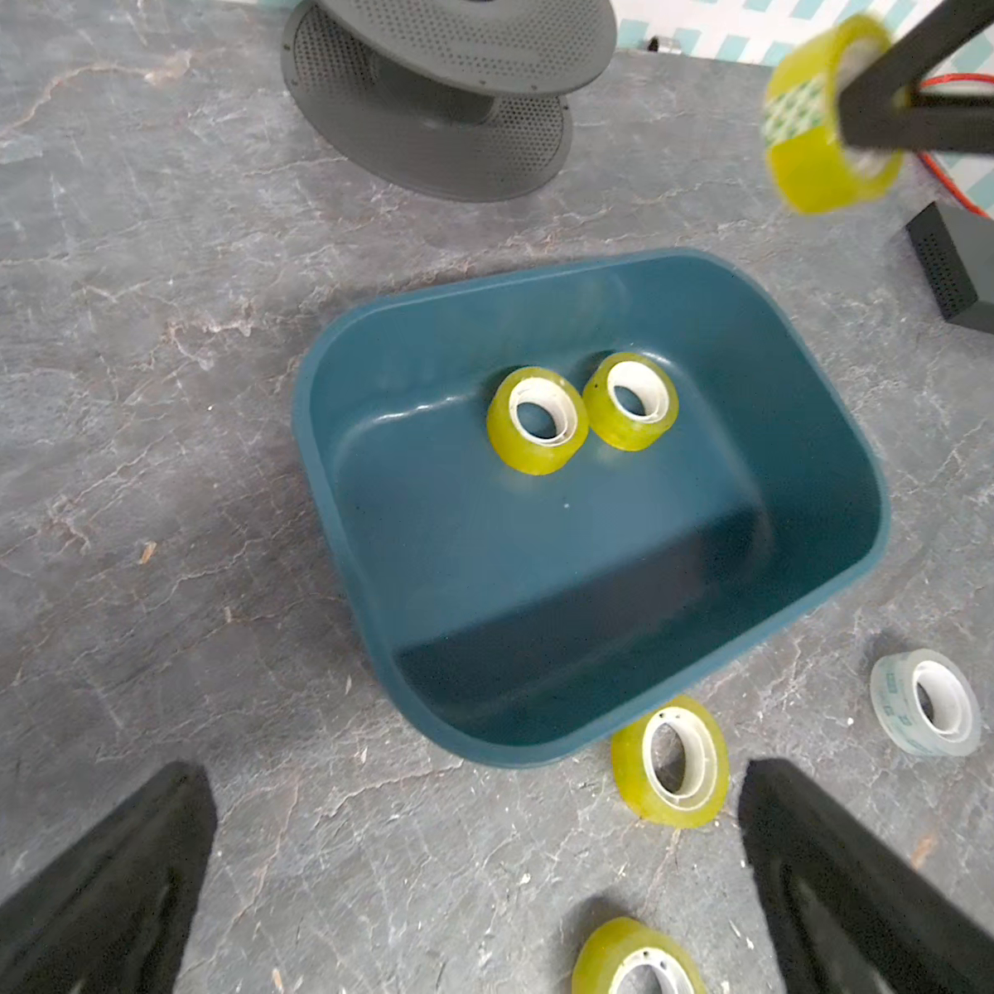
If the robot must leave behind whichever item appears nearer the top of the photo, which of the yellow roll seen at (629, 370) or the grey spool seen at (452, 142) does it take?
[A] the yellow roll [B] the grey spool
A

For the shortest reach from an image edge to the tape roll seen at (943, 733), should the arm enter from the left or right edge?
[A] right [B] left
A

If a bug swapped left and right in a detector, which object would it wrongly call the left one, the tape roll seen at (943, 733) or the grey spool?
[A] the tape roll [B] the grey spool
A

In the picture, if the yellow roll seen at (629, 370) slid a little to the right, would the sideways gap between the yellow roll seen at (629, 370) and the grey spool widen?
[A] no [B] yes
B

If someone viewed this photo upside down, would the grey spool look higher than the tape roll seen at (943, 733) to them?
[A] yes [B] no
B

If you crop this photo from the top edge downward, is the yellow roll seen at (629, 370) the last of the two to be cut away, compared with the tape roll seen at (943, 733)?
[A] no [B] yes
A

